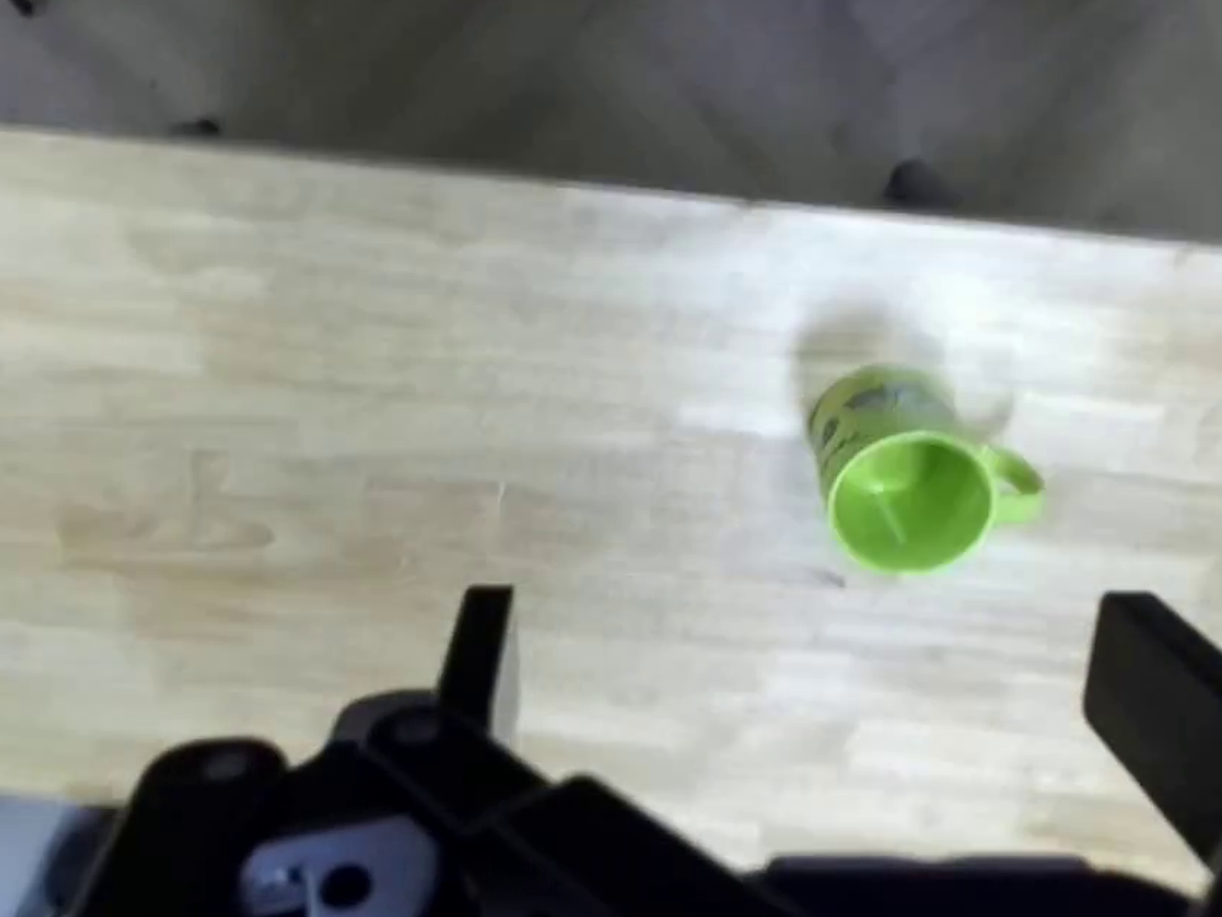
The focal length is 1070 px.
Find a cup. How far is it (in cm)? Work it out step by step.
Position in the image: (924, 488)
Edge pixels: (860, 369), (965, 555)
Apparent span = sqrt((965 - 860)^2 + (555 - 369)^2) = 214 px
True span ≈ 11.8 cm
Distance from the camera = focal length * true span / apparent span = 1070 * 11.8 / 214 = 59.0 cm
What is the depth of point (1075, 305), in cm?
59.0
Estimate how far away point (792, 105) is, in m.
1.222
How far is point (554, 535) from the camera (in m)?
0.683
